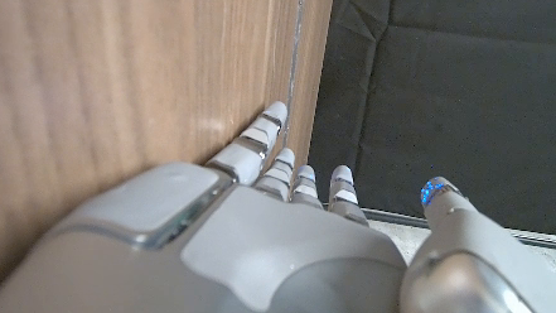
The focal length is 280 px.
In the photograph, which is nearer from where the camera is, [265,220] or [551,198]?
[265,220]

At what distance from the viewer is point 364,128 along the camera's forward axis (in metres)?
0.551

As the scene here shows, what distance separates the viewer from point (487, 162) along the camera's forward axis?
48.5 cm

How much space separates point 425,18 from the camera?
431mm

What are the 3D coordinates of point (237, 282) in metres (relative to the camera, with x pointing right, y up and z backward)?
(-0.007, -0.023, -0.059)

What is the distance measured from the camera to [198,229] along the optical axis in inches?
2.60

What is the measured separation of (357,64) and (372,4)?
0.100 meters

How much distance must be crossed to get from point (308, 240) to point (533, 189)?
63.9cm

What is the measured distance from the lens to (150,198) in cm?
7.0

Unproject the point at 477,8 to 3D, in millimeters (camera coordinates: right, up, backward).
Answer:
(326, 225, -395)

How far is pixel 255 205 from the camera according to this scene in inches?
2.91

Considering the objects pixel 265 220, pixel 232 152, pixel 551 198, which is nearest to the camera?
pixel 265 220

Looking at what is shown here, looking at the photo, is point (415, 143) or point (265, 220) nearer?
point (265, 220)

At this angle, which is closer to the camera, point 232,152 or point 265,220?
point 265,220

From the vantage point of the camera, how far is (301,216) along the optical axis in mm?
74

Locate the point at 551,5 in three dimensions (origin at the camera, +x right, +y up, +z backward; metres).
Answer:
(0.425, 0.217, -0.354)

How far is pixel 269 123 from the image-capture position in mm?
145

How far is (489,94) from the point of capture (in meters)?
0.437

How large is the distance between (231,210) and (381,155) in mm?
543

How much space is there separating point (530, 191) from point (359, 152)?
343mm

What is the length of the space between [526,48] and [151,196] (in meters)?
0.569

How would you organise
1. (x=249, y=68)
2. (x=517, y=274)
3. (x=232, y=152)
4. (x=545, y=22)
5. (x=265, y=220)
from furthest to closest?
1. (x=545, y=22)
2. (x=249, y=68)
3. (x=232, y=152)
4. (x=265, y=220)
5. (x=517, y=274)
